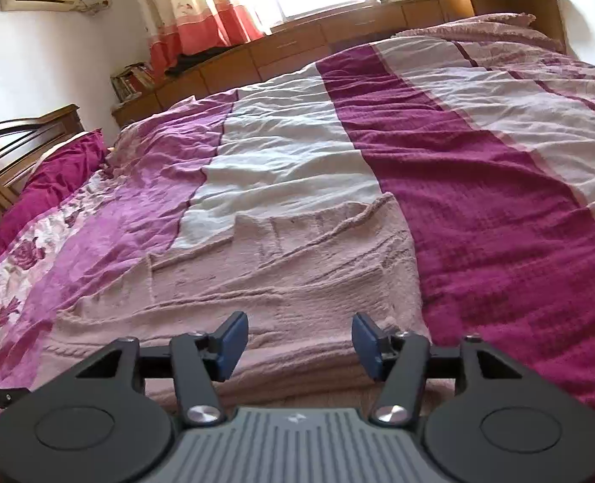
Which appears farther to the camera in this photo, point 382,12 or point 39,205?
point 382,12

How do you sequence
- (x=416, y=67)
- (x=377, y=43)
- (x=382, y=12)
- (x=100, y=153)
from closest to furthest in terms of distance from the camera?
(x=416, y=67), (x=377, y=43), (x=100, y=153), (x=382, y=12)

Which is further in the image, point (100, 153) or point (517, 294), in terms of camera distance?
point (100, 153)

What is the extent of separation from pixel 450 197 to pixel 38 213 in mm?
1110

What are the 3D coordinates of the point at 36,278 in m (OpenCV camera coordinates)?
(-0.646, 0.091, 0.584)

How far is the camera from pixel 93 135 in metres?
1.183

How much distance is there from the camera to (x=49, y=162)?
0.968m

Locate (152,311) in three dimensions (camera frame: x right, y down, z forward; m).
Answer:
(-0.142, 0.068, 0.283)

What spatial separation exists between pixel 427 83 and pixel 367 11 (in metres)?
1.792

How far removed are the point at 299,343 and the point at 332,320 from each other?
29 millimetres

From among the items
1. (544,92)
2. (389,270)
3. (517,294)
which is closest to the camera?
(517,294)

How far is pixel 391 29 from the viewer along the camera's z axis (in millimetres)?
1850

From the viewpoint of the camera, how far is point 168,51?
6.666 feet

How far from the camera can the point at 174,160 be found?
0.771 meters

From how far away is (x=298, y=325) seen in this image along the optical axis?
0.218m

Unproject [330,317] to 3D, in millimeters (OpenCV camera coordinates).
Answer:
(23, 53, 214)

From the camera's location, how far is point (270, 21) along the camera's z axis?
220.2 centimetres

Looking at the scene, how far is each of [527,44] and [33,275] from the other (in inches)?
58.78

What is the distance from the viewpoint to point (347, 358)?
0.572 feet

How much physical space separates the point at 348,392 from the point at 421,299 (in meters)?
0.088

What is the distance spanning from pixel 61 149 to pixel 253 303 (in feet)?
4.418

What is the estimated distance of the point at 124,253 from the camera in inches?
18.55

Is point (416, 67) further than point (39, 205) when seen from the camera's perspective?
No
